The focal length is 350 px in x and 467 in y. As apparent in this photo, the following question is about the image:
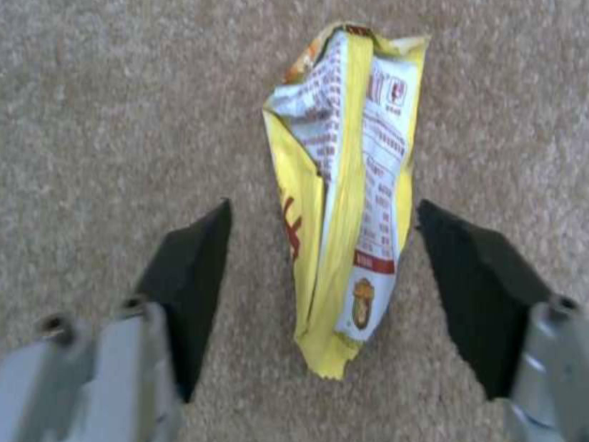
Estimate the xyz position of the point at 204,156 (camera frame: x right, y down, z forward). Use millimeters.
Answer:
(-40, -21, 156)

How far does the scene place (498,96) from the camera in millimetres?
161

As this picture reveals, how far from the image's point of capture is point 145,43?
0.538 feet

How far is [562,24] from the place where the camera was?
0.168 metres

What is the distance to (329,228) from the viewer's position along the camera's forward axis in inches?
4.79

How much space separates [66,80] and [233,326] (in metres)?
0.116

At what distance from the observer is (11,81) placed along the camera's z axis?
16.0 cm

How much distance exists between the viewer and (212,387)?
0.139 m

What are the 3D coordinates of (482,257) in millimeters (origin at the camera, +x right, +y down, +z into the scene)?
(51, 7, 92)

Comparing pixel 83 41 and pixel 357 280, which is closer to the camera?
pixel 357 280

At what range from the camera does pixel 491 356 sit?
0.088m

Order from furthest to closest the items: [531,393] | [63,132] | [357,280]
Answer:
[63,132]
[357,280]
[531,393]

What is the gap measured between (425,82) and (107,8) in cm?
15.4

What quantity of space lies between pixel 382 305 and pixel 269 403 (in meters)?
0.054

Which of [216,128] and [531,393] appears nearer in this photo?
[531,393]

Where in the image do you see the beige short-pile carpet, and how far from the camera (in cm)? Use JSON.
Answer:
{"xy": [97, 99], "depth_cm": 15.9}

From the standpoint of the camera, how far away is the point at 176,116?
0.520 feet

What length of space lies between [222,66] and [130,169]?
0.054 meters
